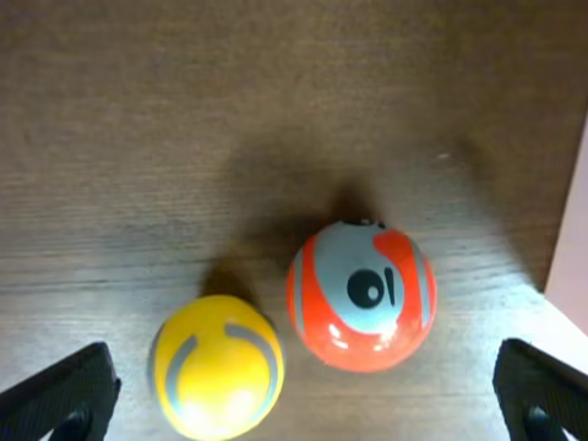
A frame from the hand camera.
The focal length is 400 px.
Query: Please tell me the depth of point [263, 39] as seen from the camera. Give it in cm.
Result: Around 16.9cm
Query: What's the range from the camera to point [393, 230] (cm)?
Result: Around 15.4cm
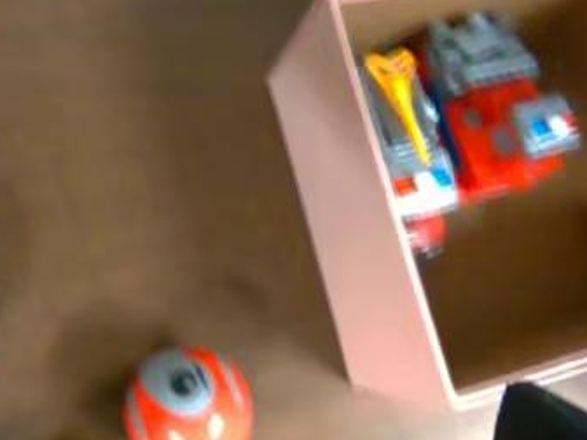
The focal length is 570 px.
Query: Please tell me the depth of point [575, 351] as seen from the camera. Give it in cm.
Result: Around 25.9cm
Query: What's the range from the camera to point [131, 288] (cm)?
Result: Around 30.7cm
